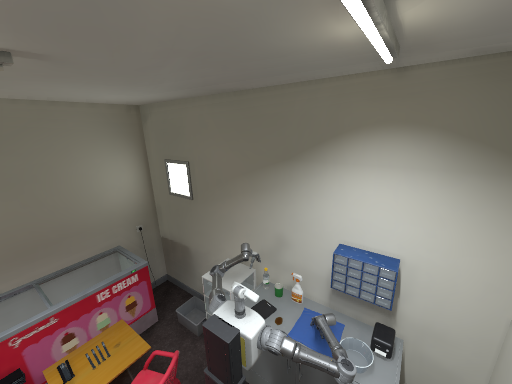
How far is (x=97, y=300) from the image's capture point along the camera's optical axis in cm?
214.8

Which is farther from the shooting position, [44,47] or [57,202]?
[57,202]

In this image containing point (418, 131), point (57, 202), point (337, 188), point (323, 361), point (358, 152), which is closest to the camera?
point (323, 361)

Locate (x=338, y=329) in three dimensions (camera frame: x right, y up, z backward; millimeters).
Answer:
(627, -1045, -1719)

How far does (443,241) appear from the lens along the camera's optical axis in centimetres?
135.2

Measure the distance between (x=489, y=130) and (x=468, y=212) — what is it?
0.44m

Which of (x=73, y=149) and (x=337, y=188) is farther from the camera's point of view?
(x=73, y=149)

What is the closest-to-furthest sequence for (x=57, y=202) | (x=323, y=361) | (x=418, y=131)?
(x=323, y=361)
(x=418, y=131)
(x=57, y=202)

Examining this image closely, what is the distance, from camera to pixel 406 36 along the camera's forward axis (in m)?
0.81

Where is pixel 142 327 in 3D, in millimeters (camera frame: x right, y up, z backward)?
(-1296, -1547, -2581)

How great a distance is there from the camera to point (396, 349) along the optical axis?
5.115 ft

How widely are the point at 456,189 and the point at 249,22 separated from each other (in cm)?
137.0

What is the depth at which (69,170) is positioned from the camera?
7.844ft

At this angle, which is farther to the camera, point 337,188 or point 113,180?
point 113,180

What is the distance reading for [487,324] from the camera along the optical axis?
1.33 meters

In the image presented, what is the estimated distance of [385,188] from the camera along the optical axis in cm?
146.4

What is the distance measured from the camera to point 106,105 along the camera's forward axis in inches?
101.62

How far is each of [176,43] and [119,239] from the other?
2810 millimetres

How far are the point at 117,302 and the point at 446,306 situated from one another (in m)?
2.79

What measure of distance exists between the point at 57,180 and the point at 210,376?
7.746 ft

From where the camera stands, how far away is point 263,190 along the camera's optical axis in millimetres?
2048

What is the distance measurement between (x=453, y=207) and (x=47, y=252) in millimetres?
3487

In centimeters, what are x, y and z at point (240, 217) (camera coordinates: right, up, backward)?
(-15.8, -26.0, -230.5)
